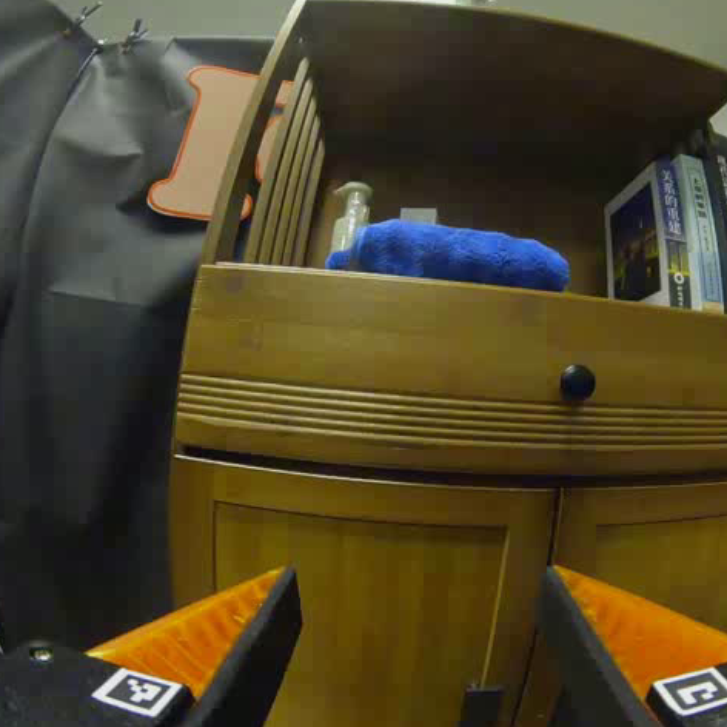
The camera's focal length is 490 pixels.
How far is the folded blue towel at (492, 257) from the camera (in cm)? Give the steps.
Physical size ≈ 17.8 cm
Edge pixels: (355, 243), (569, 265)
Size in pixels = √((569 − 355)² + (265 − 243)²) = 215 px
Depth = focal length × physical size ÷ size in pixels = 490 × 17.8 ÷ 215 = 40.6 cm
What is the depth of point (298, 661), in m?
0.284
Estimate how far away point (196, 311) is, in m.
0.333
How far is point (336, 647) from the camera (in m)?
0.290
